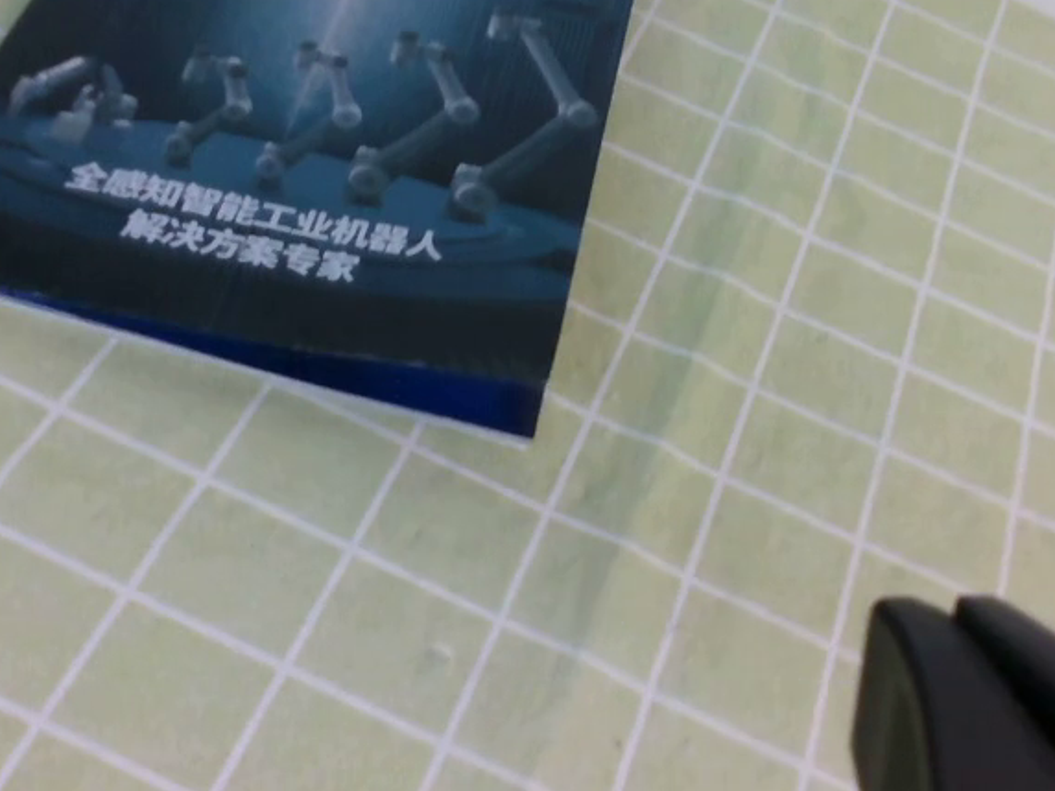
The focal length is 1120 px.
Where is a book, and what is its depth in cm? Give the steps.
Location: (292, 144)
Edges: (10, 33), (592, 176)
Apparent span = sqrt((592 - 10)^2 + (176 - 33)^2) = 599 px
Physical span ≈ 21.0 cm
Distance from the camera = focal length * physical span / apparent span = 1120 * 21.0 / 599 = 39.3 cm
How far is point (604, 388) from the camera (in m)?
0.376
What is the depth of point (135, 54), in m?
0.398
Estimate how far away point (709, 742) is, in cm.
32.4
